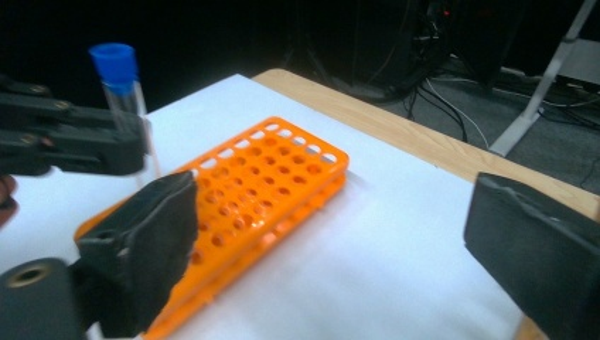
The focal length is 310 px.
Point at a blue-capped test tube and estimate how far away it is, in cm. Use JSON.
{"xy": [113, 55], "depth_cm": 13.4}
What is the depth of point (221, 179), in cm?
30.6
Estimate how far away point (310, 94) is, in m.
0.559
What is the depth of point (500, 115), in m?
1.550
